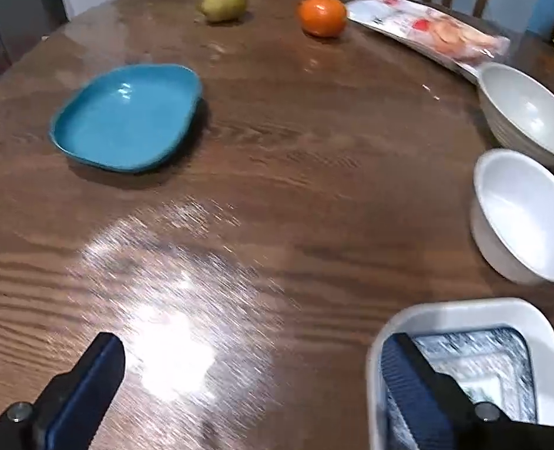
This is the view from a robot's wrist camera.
<question>What depth would a depth sensor at the camera report for the surface at (296,366)?</question>
<answer>Somewhere near 0.197 m.</answer>
<question>Straight-line distance, the surface at (106,190) to the surface at (111,316)?</question>
<answer>Best guess: 0.103 m.</answer>
<question>Judging from the image, how far is the surface at (405,315) from the surface at (475,236)?</question>
<answer>approx 0.102 m</answer>
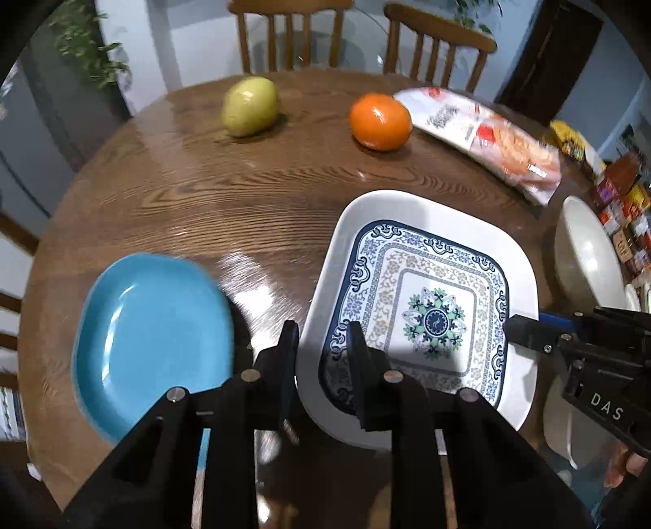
<question>What depth would a depth sensor at the camera report for the surface at (456,411)?</question>
<answer>Somewhere near 0.063 m.</answer>
<question>Straight-line distance, the surface at (267,378) to the surface at (332,206)?</question>
<answer>Best guess: 0.145 m.</answer>
<question>Judging from the image, how far is the surface at (456,411) from the surface at (209,333)?</question>
<answer>approx 0.134 m</answer>
